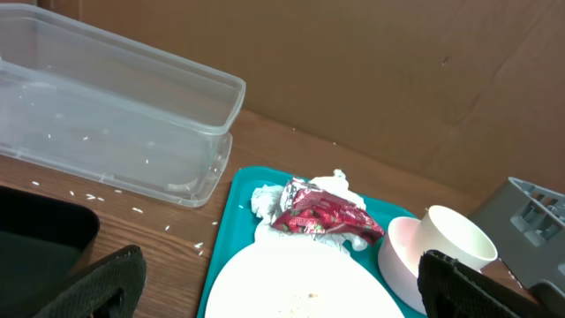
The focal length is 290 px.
Operator: Identify whether the teal tray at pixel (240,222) is left or right of the gripper in the image.
Robot: The teal tray? left.
Operator: If the end effector travels 0.08 m straight along where it's pointed, does it stop short of the teal tray?
Robot: yes
